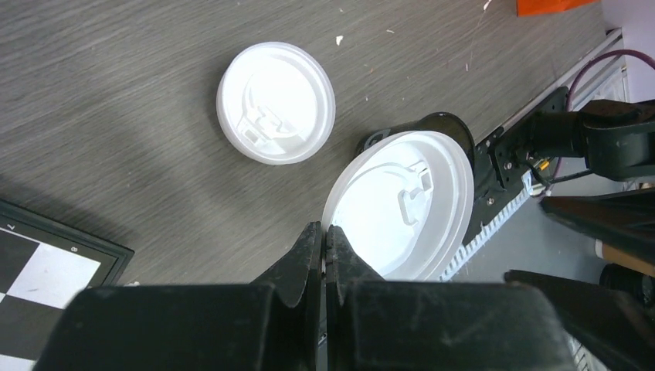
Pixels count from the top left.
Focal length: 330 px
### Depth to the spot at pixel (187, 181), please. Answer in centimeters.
Roughly 26.8 centimeters from the viewpoint.

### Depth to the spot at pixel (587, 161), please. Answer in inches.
Approximately 16.3 inches.

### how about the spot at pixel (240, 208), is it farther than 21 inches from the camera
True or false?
False.

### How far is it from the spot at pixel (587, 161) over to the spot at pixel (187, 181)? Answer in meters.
roughly 0.464 meters

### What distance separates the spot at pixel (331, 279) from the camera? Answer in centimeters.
Estimated at 8.3 centimeters.

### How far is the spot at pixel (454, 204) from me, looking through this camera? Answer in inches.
Maybe 7.0 inches.

